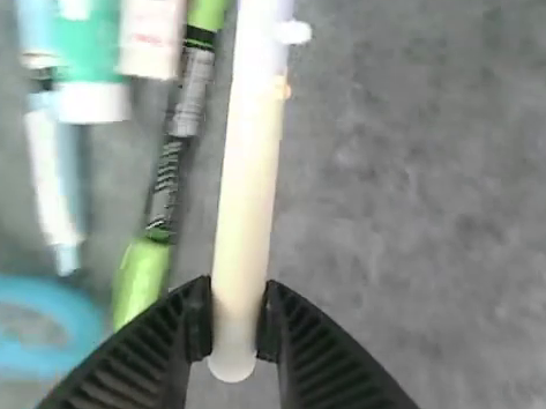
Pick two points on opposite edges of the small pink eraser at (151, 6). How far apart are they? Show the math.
Real size: about 1.9 cm
Edge pixels: (122, 5), (185, 9)
Apparent size = sqrt((185 - 122)^2 + (9 - 5)^2) = 63 px
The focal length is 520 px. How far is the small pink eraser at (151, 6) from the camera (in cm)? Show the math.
Depth = focal length * real size / apparent size = 520 * 1.9 / 63 = 15.7 cm
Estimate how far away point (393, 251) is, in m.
0.195
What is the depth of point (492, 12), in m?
0.170
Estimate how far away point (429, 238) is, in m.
0.194
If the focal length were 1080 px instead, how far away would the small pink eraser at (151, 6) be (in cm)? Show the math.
Depth = focal length * real size / apparent size = 1080 * 1.9 / 63 = 32.6 cm
